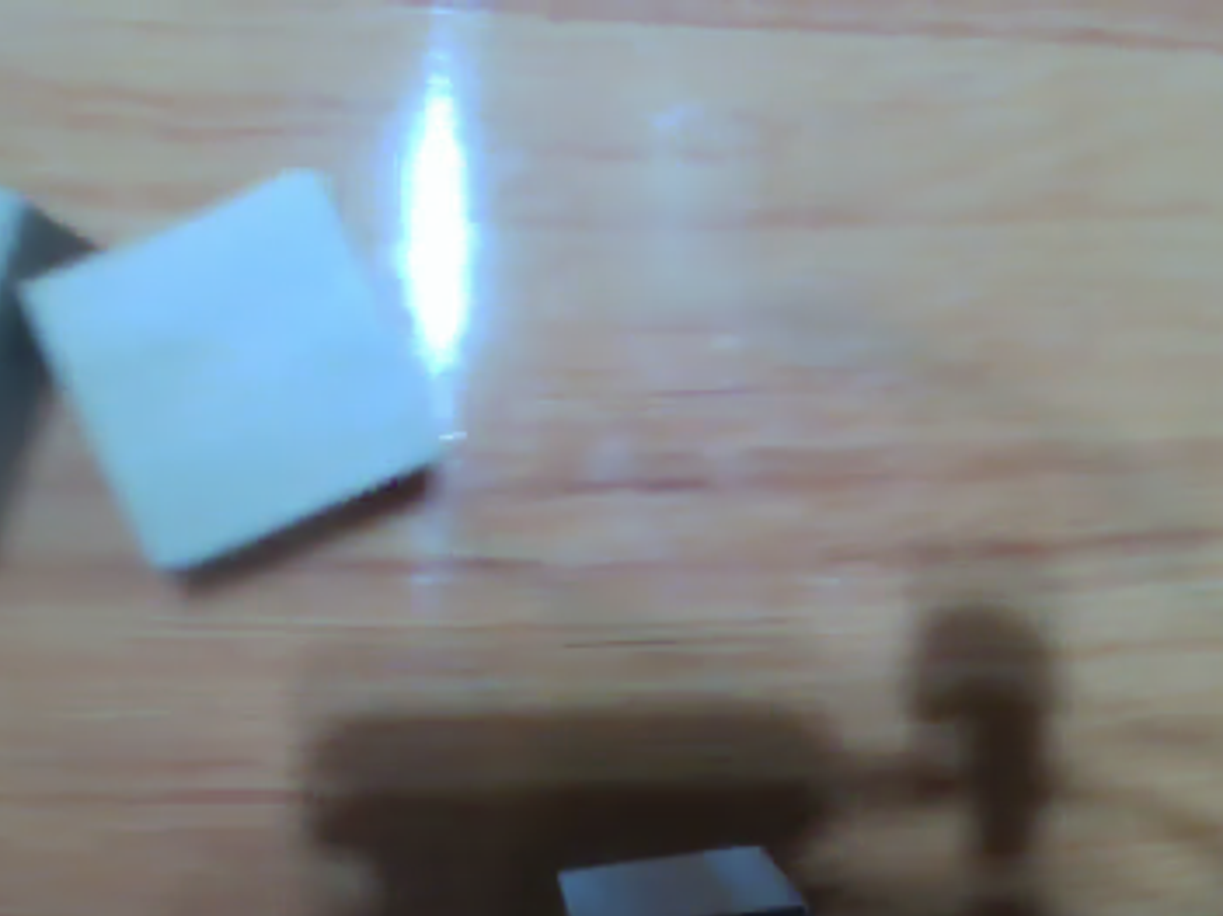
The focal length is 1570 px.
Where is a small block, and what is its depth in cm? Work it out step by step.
Pixel: (231, 353)
Edges: (175, 227), (302, 517)
Size in the image = sqrt((302 - 175)**2 + (517 - 227)**2) = 317 px
Actual size ~ 4.9 cm
Distance = focal length * actual size / size in the image = 1570 * 4.9 / 317 = 24.3 cm
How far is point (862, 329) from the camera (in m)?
0.29
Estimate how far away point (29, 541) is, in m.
0.30
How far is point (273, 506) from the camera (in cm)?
24.8
